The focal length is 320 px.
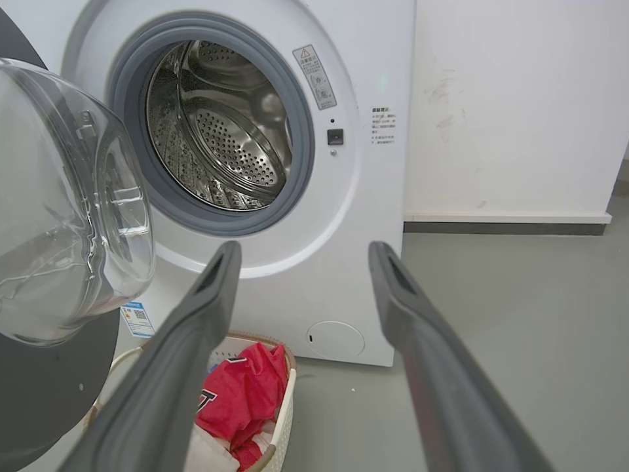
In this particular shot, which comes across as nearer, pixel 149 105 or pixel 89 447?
pixel 89 447

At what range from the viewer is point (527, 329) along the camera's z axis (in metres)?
0.748

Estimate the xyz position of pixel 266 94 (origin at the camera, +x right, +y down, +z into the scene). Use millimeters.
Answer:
(-123, -359, 805)

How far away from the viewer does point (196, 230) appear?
1.912 ft

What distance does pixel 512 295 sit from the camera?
85.0cm

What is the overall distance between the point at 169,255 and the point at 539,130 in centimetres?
103.3

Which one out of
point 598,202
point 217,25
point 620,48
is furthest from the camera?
point 598,202

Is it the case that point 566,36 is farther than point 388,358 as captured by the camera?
Yes

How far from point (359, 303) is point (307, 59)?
0.396 metres

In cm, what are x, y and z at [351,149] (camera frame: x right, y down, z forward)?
(5.1, -12.3, 45.8)

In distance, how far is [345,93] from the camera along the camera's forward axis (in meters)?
0.421

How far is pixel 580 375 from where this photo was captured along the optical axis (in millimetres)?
635

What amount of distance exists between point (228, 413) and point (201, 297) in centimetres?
48.9

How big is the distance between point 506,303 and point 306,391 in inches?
21.49

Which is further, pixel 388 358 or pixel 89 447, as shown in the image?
pixel 388 358

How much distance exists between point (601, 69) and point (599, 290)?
1.872 ft

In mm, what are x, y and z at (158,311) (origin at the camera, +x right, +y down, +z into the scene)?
(-341, 165, 688)

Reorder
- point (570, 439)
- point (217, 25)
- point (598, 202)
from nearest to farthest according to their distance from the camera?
point (217, 25) < point (570, 439) < point (598, 202)

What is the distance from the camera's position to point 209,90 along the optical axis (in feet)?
2.719

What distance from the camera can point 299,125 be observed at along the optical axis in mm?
457

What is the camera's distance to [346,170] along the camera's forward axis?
0.475m

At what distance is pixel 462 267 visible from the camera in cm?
97.0

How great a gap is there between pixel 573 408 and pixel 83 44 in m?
1.015
